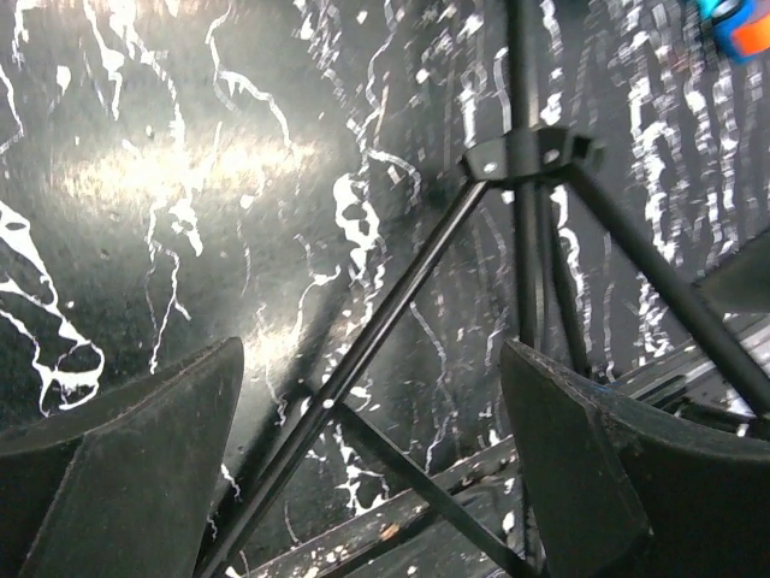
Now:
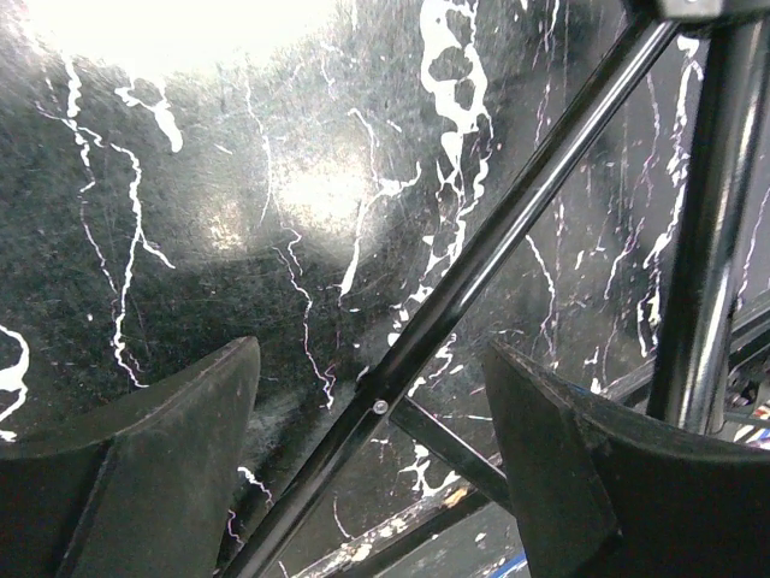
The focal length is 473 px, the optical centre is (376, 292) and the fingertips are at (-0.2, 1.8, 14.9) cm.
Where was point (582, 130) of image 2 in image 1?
[439, 241]
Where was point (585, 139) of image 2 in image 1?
[442, 245]
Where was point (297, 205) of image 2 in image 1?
[264, 287]
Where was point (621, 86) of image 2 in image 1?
[458, 218]
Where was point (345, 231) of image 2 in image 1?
[293, 305]
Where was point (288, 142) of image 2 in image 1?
[259, 252]
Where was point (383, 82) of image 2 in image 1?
[314, 221]
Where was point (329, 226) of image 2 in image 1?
[283, 301]
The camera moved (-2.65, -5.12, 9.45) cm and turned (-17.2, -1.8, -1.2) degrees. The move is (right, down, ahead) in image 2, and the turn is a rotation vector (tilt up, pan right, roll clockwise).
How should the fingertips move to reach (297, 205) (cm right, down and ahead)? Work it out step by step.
Match in image 1: (264, 287)
Lens distortion: small
Without the rotation = (264, 287) rotated by (17.2, 1.8, 1.2) degrees = (276, 138)
Parallax in y = 138 - 205 = -67 px
Pixels from centre = 138 - 292 = -154 px
Depth = (focal length × move down - pixels from centre × move ahead) / parallax = (473 × (-5.12) - (-154) × 9.45) / (-67) = (-2421.76 - (-1455.3)) / (-67) = -966.46 / (-67) = 14.4 cm
Right of the camera = (x - centre x) × depth / focal length = (297 - 376) × 14.4 / 473 = -2.4 cm
Down from the camera = (y - centre y) × depth / focal length = (205 - 292) × 14.4 / 473 = -2.6 cm
Offset = (right, down, depth) - fingertips = (-2.4, -2.6, 14.4) - (-0.2, 1.8, 14.9) = (-2.2, -4.4, -0.5) cm
If I closed now, would that point be between the fingertips? no
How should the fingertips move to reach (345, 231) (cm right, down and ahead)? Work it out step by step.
Match in image 1: (293, 305)
Lens distortion: small
Without the rotation = (293, 305) rotated by (17.2, 1.8, 1.2) degrees = (307, 158)
Parallax in y = 158 - 231 = -73 px
Pixels from centre = 158 - 292 = -134 px
Depth = (focal length × move down - pixels from centre × move ahead) / parallax = (473 × (-5.12) - (-134) × 9.45) / (-73) = (-2421.76 - (-1266.3)) / (-73) = -1155.46 / (-73) = 15.8 cm
Right of the camera = (x - centre x) × depth / focal length = (345 - 376) × 15.8 / 473 = -1.0 cm
Down from the camera = (y - centre y) × depth / focal length = (231 - 292) × 15.8 / 473 = -2.0 cm
Offset = (right, down, depth) - fingertips = (-1.0, -2.0, 15.8) - (-0.2, 1.8, 14.9) = (-0.8, -3.8, 0.9) cm
If I closed now, would that point be between the fingertips? no
